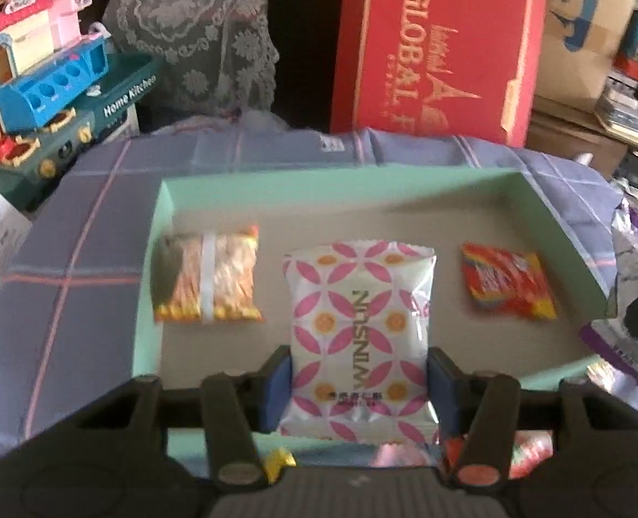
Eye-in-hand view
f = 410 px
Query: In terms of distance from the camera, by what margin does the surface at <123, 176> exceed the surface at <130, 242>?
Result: About 76 mm.
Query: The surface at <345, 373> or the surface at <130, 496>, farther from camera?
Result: That would be the surface at <345, 373>.
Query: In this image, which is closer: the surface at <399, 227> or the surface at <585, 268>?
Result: The surface at <585, 268> sits closer.
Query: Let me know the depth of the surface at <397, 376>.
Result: Maybe 130 mm.
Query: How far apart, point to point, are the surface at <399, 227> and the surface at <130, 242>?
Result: The distance is about 279 mm.
